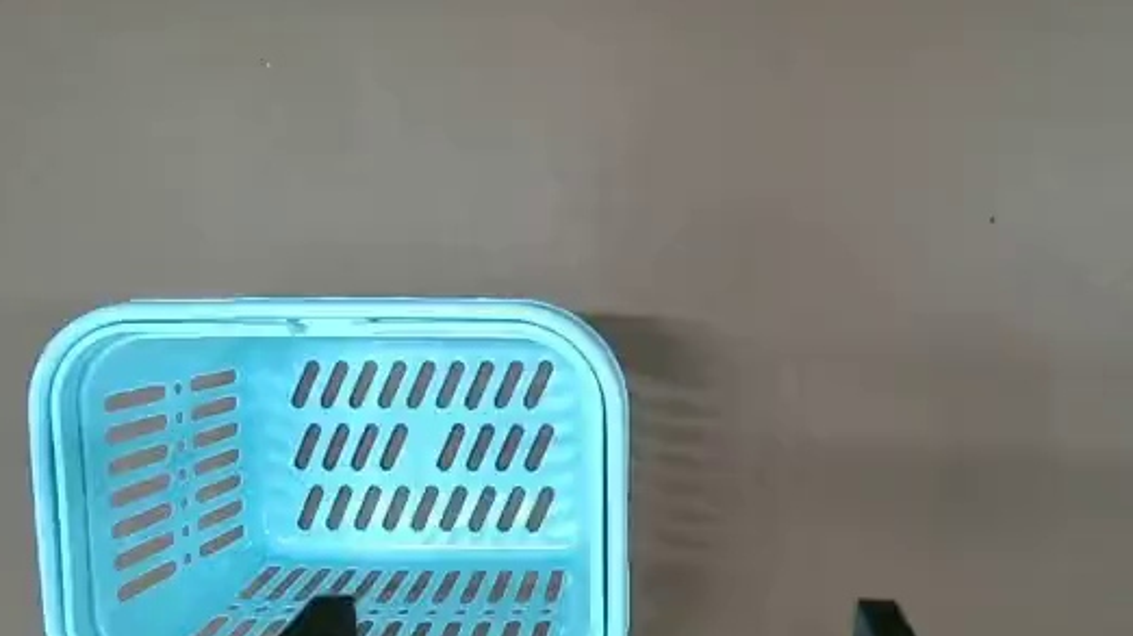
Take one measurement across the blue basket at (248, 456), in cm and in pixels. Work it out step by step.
Actual size ≈ 32.2 cm
Edge pixels: (37, 513), (626, 513)
Size in pixels = 626 − 37 = 589 px
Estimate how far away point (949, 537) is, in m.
0.630
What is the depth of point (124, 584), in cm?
49.9
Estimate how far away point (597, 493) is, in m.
0.450
